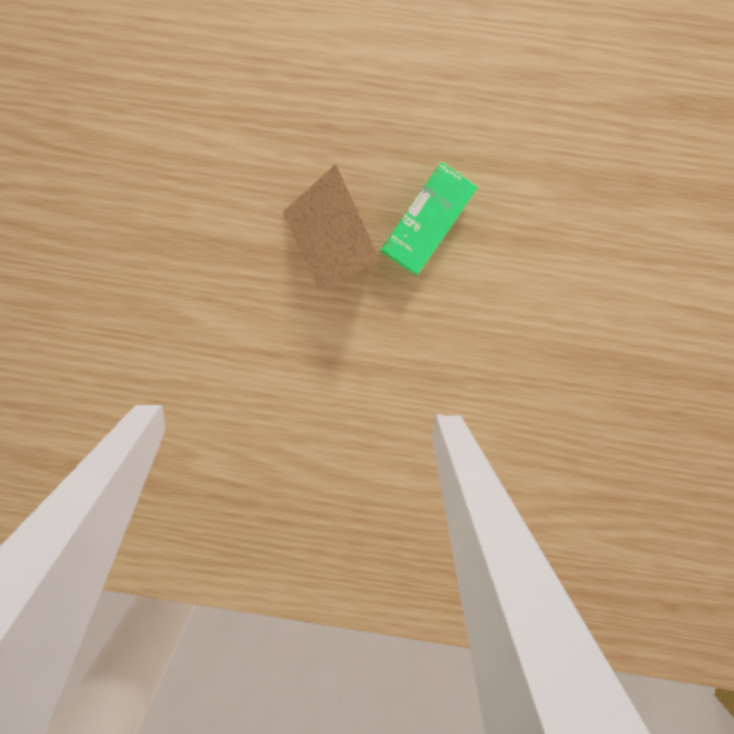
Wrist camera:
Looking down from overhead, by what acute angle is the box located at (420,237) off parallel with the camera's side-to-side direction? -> 55°
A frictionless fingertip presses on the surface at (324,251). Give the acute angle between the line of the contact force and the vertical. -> 61°
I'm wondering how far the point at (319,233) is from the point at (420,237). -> 8 cm
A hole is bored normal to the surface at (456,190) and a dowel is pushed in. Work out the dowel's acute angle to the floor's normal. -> 0°
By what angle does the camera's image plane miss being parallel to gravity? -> 80°
